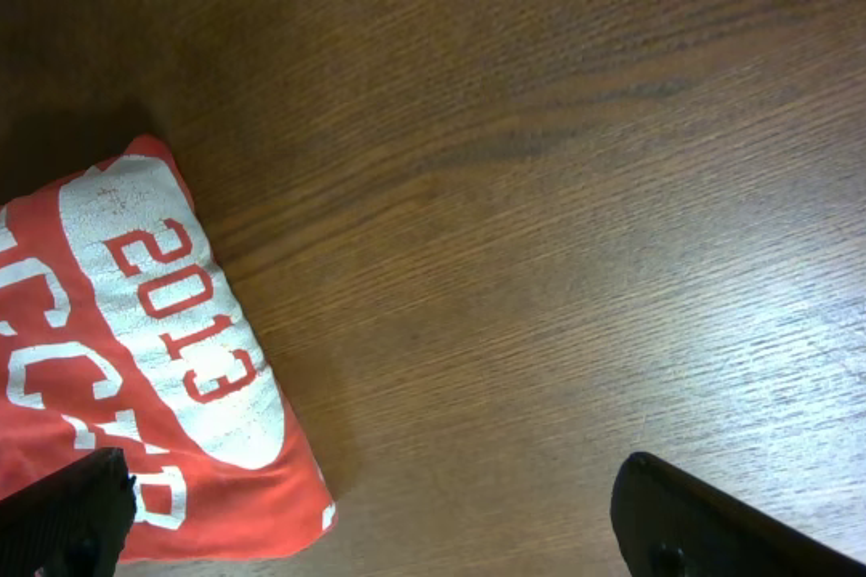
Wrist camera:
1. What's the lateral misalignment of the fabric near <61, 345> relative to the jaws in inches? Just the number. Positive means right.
-4.8
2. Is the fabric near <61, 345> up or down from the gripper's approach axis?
down
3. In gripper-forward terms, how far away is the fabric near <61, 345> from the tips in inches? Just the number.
4.1
